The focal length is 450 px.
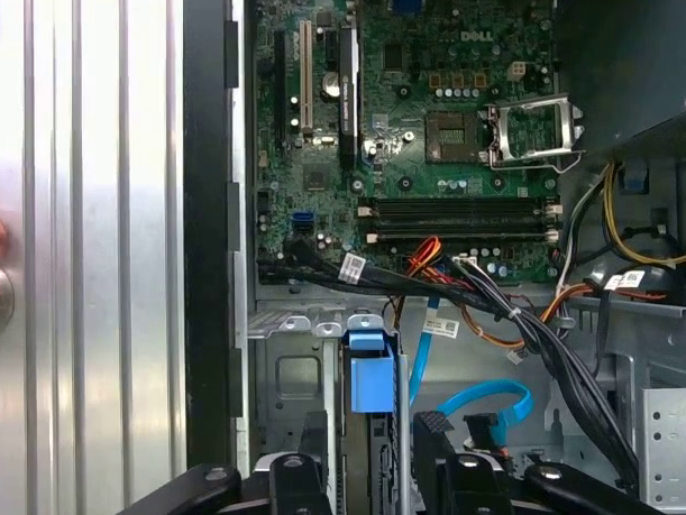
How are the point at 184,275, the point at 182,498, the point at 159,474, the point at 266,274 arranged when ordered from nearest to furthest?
the point at 182,498 → the point at 184,275 → the point at 266,274 → the point at 159,474

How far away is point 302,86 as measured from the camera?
349mm

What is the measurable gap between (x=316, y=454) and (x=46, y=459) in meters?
0.365

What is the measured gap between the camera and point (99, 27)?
378mm

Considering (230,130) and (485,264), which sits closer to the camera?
(230,130)

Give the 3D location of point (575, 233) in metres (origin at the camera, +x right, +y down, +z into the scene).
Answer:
(0.189, -0.019, 0.360)

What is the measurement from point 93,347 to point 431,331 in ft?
0.915

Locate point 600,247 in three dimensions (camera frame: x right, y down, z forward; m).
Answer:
(0.215, -0.008, 0.370)

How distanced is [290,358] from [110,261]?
0.172m

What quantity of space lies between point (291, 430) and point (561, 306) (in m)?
0.237

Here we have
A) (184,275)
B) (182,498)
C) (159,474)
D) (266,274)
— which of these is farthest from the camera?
(159,474)

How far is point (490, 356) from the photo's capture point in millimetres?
375

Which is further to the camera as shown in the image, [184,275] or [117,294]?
[117,294]

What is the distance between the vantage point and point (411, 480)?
0.227 meters

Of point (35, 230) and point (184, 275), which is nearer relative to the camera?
point (184, 275)

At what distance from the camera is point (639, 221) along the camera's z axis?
1.222 ft

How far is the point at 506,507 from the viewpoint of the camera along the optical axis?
89 mm

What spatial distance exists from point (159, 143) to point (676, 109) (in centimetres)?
36.6

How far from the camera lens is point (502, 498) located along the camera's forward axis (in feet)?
0.306

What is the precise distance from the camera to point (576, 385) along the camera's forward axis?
260 millimetres

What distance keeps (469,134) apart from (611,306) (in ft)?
0.551

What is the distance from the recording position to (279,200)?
358 mm

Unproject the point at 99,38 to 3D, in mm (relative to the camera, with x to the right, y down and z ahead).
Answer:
(-208, -187, 377)
